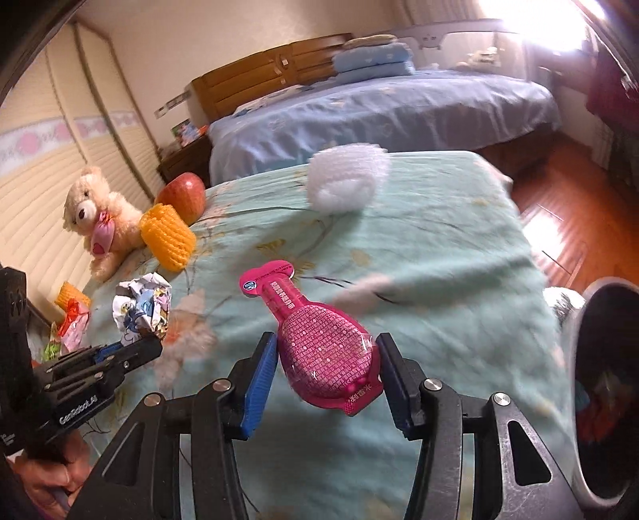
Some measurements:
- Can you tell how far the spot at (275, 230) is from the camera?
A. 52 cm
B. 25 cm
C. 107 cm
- B
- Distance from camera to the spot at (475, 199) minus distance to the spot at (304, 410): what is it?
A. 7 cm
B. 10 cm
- A
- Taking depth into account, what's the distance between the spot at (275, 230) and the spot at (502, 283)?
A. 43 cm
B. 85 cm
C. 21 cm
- C
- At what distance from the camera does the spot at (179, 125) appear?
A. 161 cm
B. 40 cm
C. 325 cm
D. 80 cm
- A
